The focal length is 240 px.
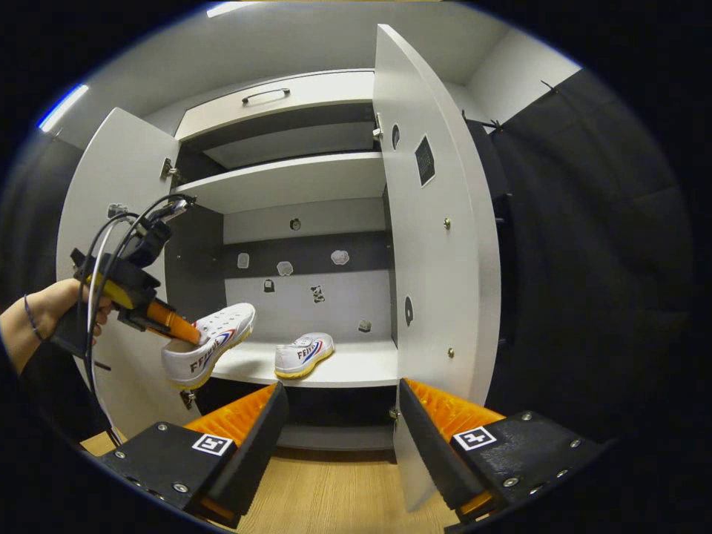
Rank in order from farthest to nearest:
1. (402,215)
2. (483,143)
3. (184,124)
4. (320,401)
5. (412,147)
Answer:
1. (483,143)
2. (320,401)
3. (184,124)
4. (402,215)
5. (412,147)

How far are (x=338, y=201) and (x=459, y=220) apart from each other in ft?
1.906

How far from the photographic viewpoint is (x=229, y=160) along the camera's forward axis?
577mm

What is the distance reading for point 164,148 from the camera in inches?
13.31

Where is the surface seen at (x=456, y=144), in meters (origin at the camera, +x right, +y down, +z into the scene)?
(0.061, -0.082, 0.114)

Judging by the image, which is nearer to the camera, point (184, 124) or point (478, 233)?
point (478, 233)

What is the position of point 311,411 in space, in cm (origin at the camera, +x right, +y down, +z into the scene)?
(-11.2, 44.0, 51.4)

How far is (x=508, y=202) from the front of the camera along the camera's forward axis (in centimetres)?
71.8

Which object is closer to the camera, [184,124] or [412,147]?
[412,147]

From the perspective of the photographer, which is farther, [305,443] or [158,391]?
[305,443]

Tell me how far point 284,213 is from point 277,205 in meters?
0.037

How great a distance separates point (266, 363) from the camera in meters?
0.465

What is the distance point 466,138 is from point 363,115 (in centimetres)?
44.6

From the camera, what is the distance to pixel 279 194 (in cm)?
56.8

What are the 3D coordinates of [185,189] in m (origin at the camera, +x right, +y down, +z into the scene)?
(-0.384, -0.207, 0.411)

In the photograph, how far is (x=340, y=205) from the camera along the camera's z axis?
66.8 cm

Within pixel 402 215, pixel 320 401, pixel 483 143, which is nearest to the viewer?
pixel 402 215

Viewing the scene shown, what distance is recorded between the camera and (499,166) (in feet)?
2.389

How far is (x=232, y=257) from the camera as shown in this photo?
665 mm

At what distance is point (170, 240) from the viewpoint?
16.60 inches

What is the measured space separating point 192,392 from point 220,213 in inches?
23.75

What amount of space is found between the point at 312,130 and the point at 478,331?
0.599 meters

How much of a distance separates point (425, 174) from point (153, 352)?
0.565 metres
